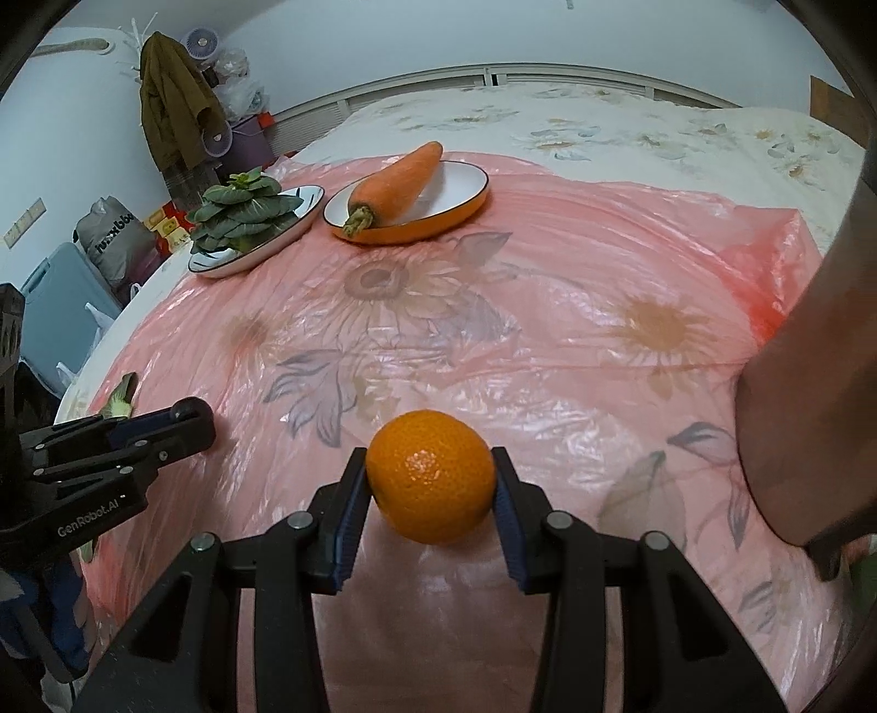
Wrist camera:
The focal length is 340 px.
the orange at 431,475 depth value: 9 centimeters
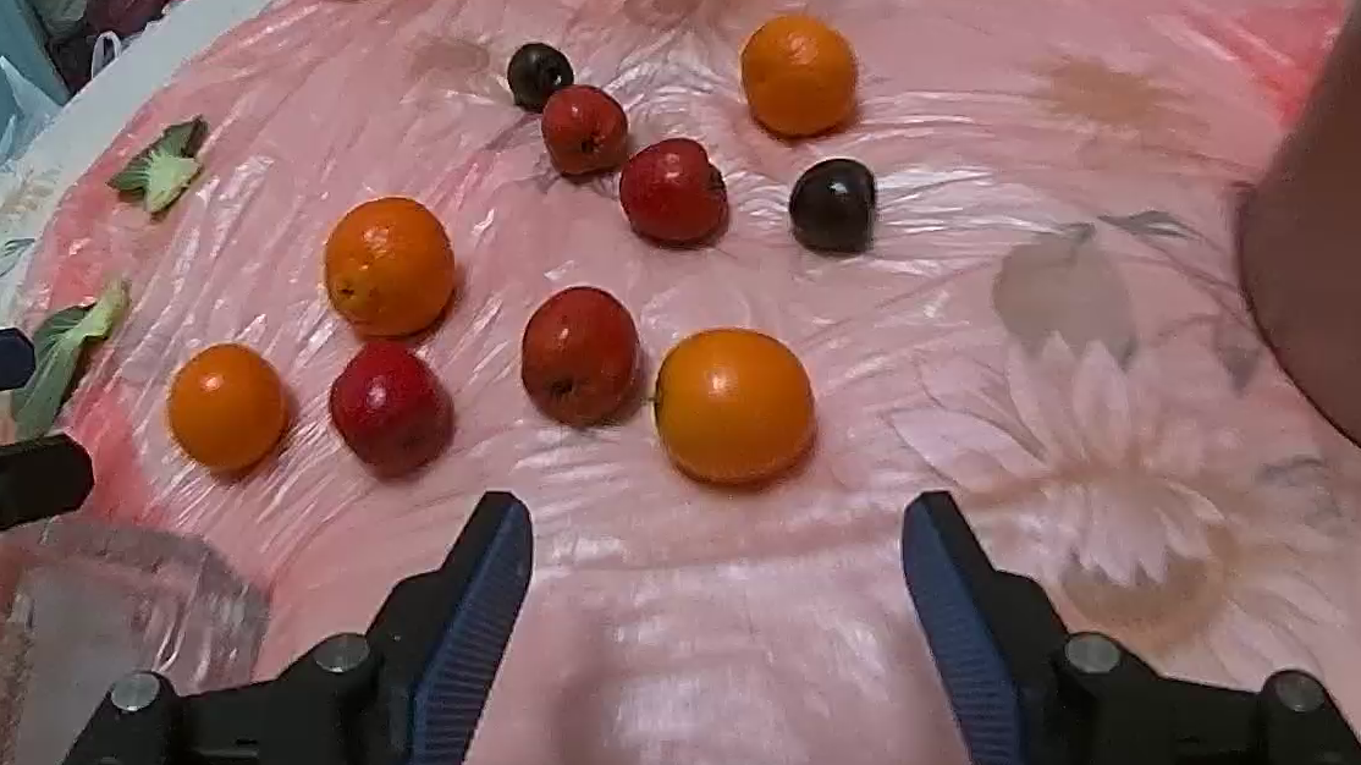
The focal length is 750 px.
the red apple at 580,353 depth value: 18 centimeters
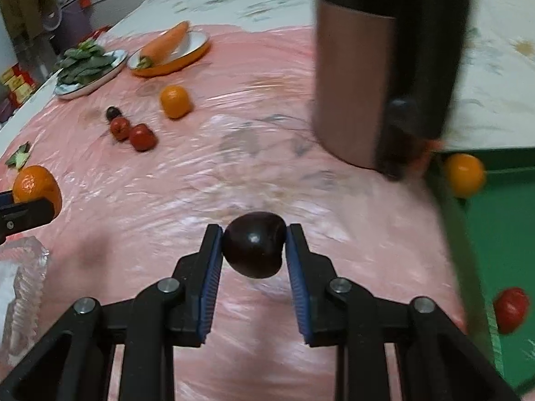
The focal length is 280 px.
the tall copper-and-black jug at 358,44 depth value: 20 centimeters
